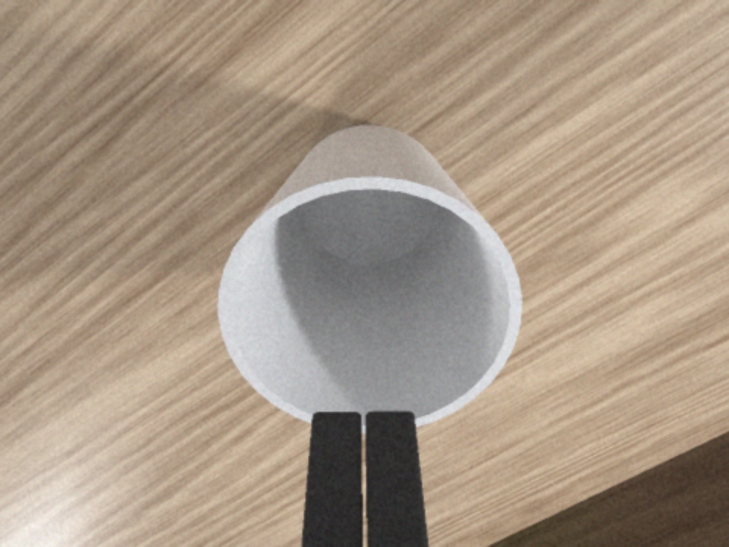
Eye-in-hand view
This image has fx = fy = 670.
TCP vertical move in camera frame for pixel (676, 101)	up
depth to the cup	23.9 cm
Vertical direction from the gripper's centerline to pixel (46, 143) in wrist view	up
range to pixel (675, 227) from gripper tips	16.5 cm
